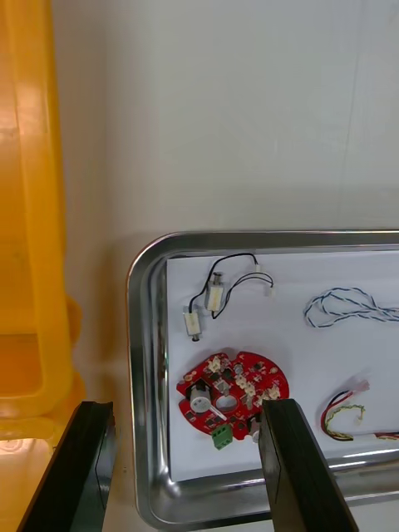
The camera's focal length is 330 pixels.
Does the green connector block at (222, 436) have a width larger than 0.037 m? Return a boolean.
False
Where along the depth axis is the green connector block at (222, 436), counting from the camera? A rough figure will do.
Estimated at 0.27 m.
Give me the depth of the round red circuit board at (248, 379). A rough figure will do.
Maybe 0.26 m.
